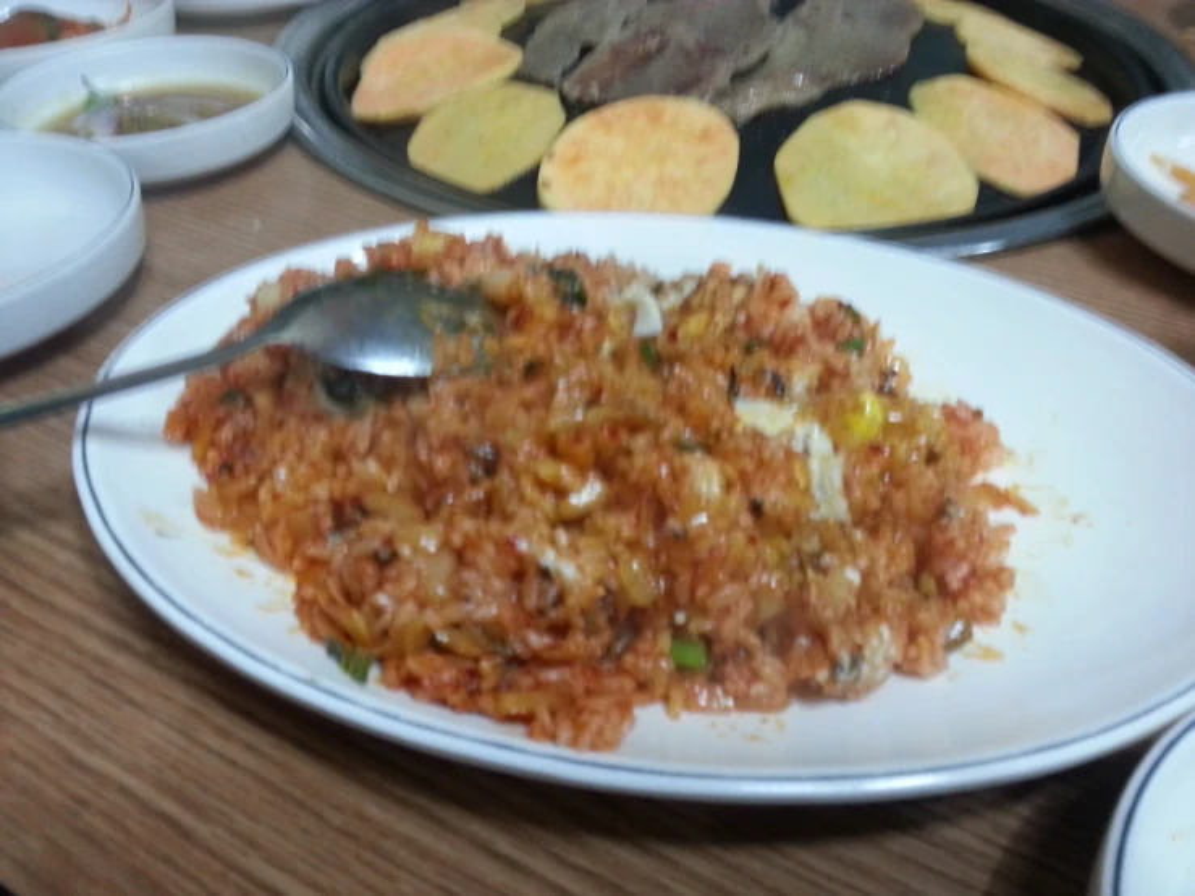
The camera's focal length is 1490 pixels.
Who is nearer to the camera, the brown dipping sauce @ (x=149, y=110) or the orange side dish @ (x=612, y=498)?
The orange side dish, I think.

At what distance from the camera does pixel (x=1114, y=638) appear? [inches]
That's 12.6 inches.

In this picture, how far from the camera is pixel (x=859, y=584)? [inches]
It's 13.0 inches away.

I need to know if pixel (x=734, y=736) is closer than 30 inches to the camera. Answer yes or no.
yes

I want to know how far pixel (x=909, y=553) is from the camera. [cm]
34.0 centimetres, roughly.

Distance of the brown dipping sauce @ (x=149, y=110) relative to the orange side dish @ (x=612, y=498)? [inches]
10.9 inches

